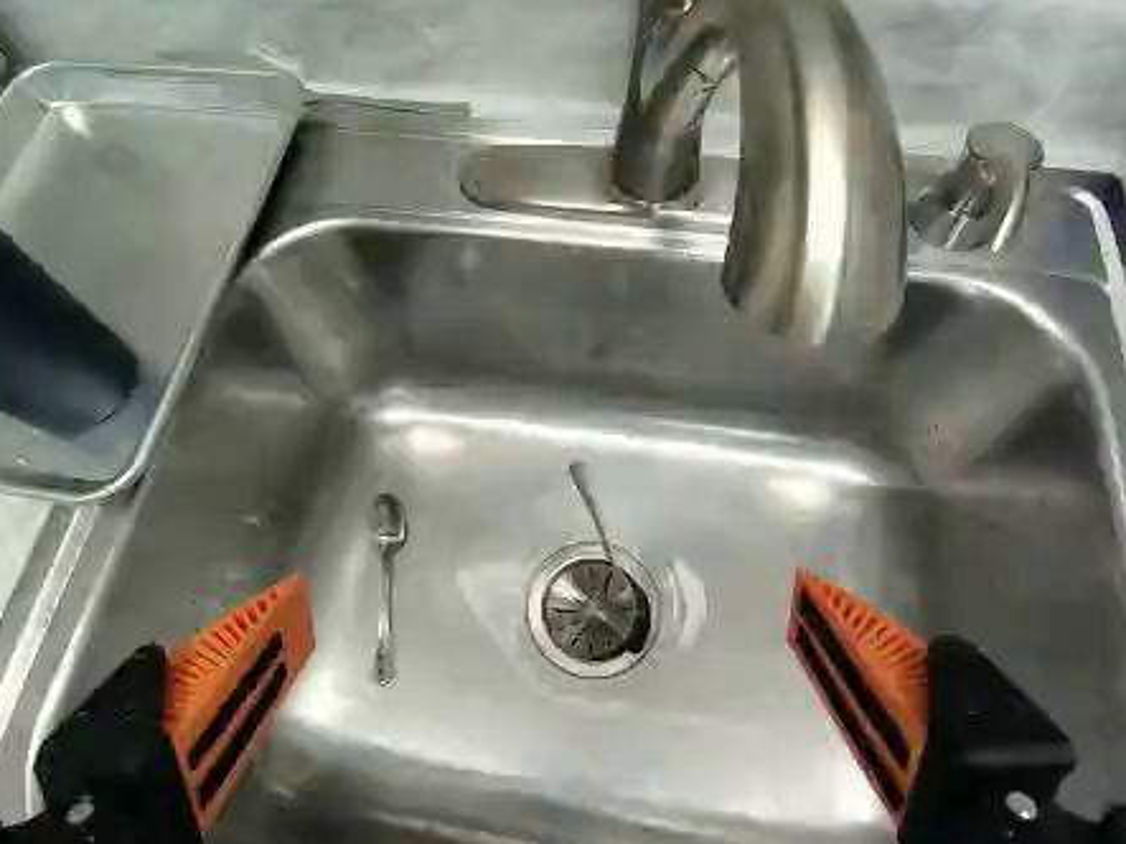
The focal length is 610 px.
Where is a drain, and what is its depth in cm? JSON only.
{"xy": [590, 613], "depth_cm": 52.6}
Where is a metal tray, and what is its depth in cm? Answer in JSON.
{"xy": [128, 176], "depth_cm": 44.4}
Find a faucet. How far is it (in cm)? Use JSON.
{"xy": [817, 222], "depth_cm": 16.4}
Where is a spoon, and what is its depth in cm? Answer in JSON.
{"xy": [387, 519], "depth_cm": 54.4}
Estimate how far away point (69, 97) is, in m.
0.462
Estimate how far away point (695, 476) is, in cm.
55.7
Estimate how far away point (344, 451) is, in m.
0.545
